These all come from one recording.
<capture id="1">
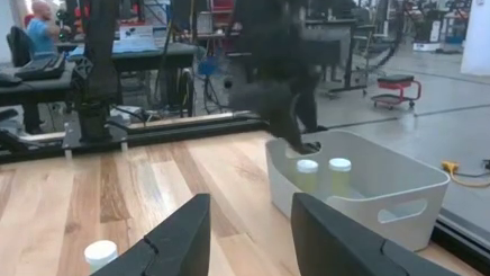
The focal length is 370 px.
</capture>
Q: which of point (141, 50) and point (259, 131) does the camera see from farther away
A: Of the two, point (141, 50) and point (259, 131), the farther is point (141, 50).
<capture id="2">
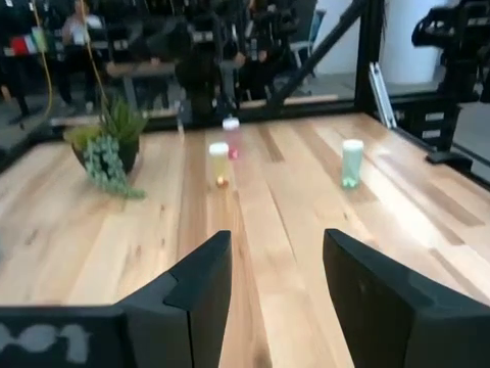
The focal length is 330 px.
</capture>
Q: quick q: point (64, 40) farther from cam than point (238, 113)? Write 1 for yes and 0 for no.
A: 1
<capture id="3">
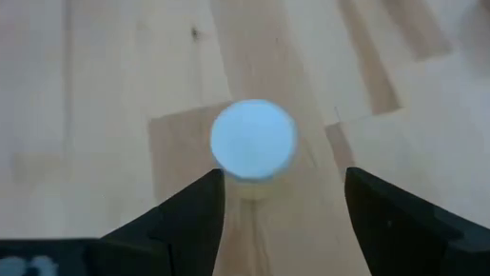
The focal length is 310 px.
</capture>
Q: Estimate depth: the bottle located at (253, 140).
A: The camera's distance to the bottle located at (253, 140) comes out to 9.6cm.
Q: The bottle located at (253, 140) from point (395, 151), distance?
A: The 3D distance between the bottle located at (253, 140) and point (395, 151) comes to 9.3cm.
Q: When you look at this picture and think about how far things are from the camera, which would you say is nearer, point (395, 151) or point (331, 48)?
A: The nearer to the camera, of point (395, 151) and point (331, 48), is point (395, 151).
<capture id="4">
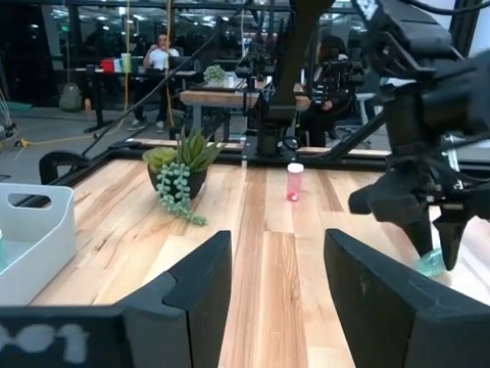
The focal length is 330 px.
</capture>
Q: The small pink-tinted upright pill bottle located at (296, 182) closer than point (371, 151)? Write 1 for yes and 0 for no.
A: 1
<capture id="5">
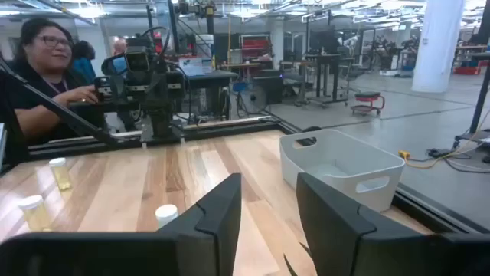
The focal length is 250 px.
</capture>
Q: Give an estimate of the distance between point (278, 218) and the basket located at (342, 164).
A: Straight-line distance, point (278, 218) to the basket located at (342, 164): 21.3cm.
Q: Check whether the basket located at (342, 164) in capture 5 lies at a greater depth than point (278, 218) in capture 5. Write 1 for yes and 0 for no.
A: 1
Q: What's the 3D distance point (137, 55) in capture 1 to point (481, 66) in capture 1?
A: The actual distance between point (137, 55) in capture 1 and point (481, 66) in capture 1 is close to 440.7cm.
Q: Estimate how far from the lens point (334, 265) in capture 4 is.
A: The range from the camera to point (334, 265) in capture 4 is 9.4cm.
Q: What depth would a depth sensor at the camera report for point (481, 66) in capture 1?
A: The distance between the lens and point (481, 66) in capture 1 is 434.2cm.
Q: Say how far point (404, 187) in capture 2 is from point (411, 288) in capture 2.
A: The distance of point (404, 187) in capture 2 from point (411, 288) in capture 2 is about 42.3cm.
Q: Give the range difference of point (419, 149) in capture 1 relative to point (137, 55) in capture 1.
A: Behind point (137, 55) in capture 1, at a greater camera distance, sits point (419, 149) in capture 1, by 179.7cm.
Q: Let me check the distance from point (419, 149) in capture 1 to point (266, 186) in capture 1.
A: The actual distance between point (419, 149) in capture 1 and point (266, 186) in capture 1 is close to 278.1cm.
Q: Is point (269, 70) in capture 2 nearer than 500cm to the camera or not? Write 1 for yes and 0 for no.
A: 1
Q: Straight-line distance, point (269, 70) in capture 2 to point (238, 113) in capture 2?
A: The distance from point (269, 70) in capture 2 to point (238, 113) in capture 2 is 187.4cm.
